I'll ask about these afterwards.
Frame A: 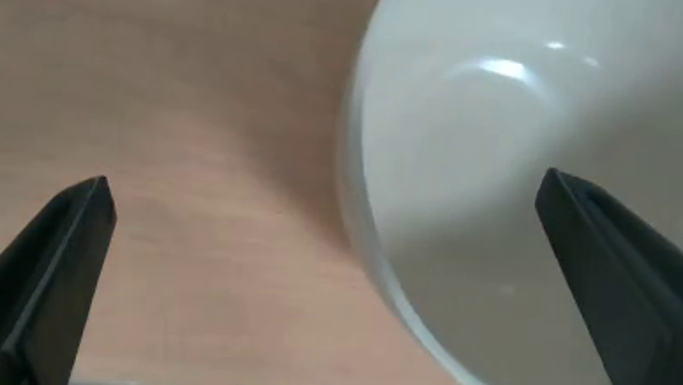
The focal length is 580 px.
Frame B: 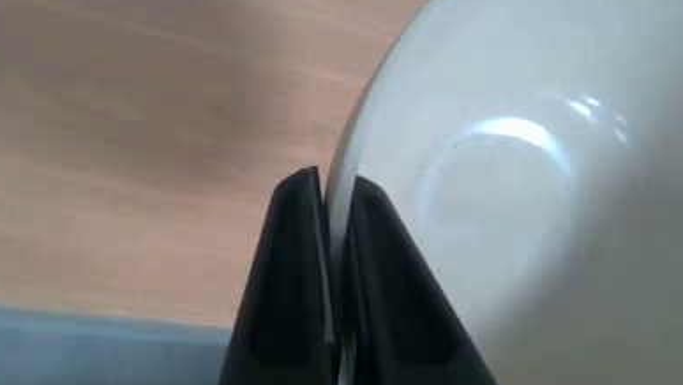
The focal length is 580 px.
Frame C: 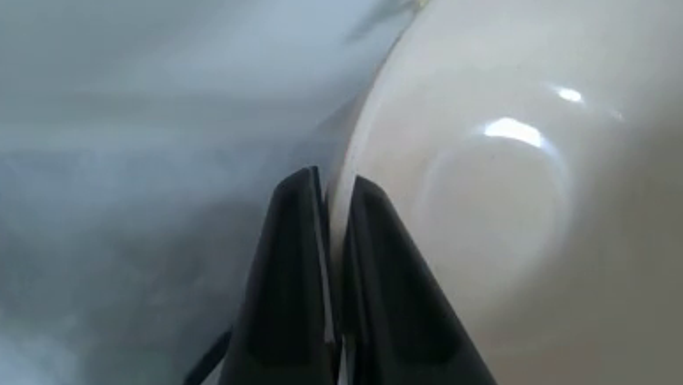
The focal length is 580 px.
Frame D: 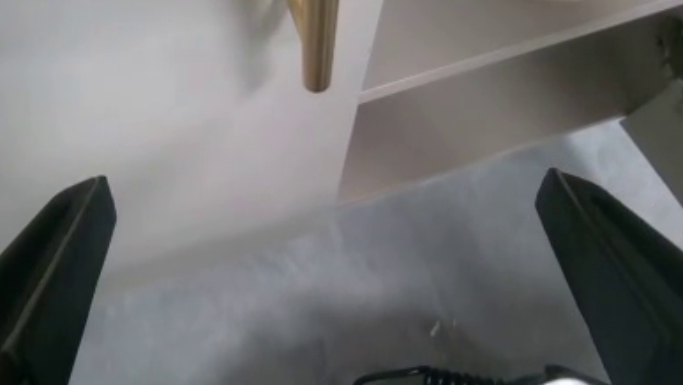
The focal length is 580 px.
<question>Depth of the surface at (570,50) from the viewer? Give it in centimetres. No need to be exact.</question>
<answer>65 cm</answer>
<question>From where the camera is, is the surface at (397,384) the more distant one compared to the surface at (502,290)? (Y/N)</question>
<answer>N</answer>
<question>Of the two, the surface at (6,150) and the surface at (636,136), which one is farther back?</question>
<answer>The surface at (636,136)</answer>
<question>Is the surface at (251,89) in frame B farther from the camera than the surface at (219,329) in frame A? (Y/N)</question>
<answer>Y</answer>
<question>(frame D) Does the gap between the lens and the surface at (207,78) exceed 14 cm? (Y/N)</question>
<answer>Y</answer>
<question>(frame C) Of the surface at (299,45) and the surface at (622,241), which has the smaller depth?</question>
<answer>The surface at (622,241)</answer>
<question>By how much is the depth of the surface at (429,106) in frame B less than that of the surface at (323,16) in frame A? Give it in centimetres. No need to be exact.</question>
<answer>4 cm</answer>
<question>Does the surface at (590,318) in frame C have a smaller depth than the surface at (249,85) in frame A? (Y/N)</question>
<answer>Y</answer>
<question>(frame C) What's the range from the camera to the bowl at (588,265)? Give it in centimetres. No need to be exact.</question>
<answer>16 cm</answer>
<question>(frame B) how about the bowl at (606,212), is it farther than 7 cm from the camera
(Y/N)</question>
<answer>Y</answer>
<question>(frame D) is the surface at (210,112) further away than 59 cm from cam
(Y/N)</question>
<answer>N</answer>
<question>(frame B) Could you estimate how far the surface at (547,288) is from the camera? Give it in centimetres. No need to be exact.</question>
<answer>17 cm</answer>
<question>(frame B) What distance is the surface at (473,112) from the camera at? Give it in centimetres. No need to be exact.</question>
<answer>16 cm</answer>
